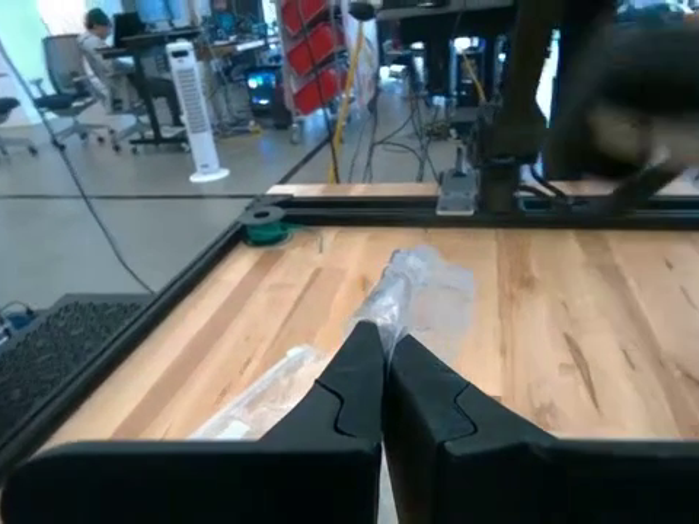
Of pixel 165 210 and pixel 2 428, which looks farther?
pixel 165 210

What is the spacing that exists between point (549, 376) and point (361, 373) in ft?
1.20

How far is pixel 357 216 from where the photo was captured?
0.70 meters

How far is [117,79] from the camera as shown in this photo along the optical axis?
381.6cm

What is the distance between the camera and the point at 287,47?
11.618 feet

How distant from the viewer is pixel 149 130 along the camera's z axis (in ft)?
13.55

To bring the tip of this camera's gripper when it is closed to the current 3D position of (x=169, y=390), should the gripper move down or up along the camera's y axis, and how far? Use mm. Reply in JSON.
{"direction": "down", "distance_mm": 97}

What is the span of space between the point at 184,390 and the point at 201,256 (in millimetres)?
247

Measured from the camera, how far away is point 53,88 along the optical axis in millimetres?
4146

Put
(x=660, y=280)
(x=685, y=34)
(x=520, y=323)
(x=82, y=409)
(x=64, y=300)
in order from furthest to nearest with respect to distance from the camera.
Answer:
(x=64, y=300), (x=660, y=280), (x=520, y=323), (x=82, y=409), (x=685, y=34)

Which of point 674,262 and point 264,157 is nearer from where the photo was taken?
point 674,262

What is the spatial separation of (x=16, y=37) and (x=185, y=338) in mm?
4946

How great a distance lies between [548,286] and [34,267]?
267.4 centimetres

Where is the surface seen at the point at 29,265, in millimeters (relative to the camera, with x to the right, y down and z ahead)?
(-1699, 19, 2443)

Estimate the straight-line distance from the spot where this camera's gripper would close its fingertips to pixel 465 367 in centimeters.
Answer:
32.9

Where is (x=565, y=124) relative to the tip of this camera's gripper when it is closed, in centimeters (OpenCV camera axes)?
(6.6, -6.7, 5.1)

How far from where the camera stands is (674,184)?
0.69 meters

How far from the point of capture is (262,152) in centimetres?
398.0

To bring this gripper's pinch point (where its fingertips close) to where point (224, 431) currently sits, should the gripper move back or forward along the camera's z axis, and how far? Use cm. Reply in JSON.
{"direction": "forward", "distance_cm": 26.2}

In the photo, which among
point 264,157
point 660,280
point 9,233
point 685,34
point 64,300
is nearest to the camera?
point 685,34

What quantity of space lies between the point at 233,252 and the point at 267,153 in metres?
3.42

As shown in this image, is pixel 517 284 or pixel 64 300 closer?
pixel 517 284

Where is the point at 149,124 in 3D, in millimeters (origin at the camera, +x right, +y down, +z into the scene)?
(-1744, -1198, 4055)

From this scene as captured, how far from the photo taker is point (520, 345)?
0.43 m

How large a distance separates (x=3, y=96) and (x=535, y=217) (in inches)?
203.89

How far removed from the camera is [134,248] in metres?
2.51

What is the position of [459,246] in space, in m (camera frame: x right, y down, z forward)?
(0.141, -0.020, 0.612)
